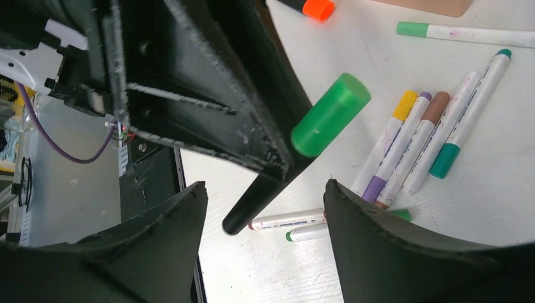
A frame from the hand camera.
Q1. Looking at a transparency of this image from the side where it reads correctly, is the white marker at [418, 173] to the right or left?
A1. right

Q2. Which side of the frame should the arm head for if it wants to avoid the white marker at [418, 173]: left or right?
A2. left

